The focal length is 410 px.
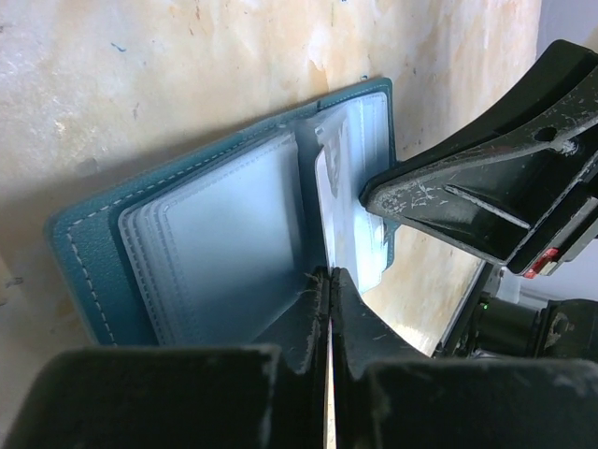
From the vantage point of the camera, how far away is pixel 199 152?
0.11 metres

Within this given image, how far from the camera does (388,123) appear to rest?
18.7 centimetres

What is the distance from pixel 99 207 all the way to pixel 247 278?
0.150ft

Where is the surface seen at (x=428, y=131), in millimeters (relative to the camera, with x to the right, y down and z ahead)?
(81, -58, 248)

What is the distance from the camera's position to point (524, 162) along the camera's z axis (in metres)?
0.18

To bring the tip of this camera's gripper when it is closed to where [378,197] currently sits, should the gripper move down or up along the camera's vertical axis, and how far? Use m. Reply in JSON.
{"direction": "up", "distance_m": 0.031}

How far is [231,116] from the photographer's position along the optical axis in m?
0.12

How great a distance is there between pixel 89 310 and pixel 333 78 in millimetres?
119

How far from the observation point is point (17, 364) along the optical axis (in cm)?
9.2

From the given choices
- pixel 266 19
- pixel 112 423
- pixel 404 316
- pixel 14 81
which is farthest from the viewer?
pixel 404 316

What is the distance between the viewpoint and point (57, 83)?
3.41 inches

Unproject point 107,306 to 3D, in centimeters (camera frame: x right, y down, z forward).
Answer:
(-4.1, 1.8, 9.1)

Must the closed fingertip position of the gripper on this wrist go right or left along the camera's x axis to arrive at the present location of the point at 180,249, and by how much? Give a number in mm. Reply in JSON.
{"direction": "left", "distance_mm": 40}

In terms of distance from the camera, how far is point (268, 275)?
12.8 cm

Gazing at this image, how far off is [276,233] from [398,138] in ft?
0.39

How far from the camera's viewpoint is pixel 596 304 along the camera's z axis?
361mm

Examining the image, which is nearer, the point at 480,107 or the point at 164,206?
the point at 164,206

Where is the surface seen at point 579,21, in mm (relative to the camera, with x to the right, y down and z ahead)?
(338, -245, 455)

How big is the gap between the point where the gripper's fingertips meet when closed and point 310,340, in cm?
6.9

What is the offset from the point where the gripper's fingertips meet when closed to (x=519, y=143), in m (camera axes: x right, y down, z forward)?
(0.082, -0.054, 0.015)

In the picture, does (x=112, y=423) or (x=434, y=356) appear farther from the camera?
(x=434, y=356)

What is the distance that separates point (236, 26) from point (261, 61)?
13 mm

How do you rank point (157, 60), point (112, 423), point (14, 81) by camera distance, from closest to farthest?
point (112, 423) → point (14, 81) → point (157, 60)

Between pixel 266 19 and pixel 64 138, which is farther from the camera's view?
pixel 266 19

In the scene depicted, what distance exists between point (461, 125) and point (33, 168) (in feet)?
0.92

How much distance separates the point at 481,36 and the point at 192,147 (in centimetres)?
27.0

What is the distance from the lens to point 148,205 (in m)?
0.09
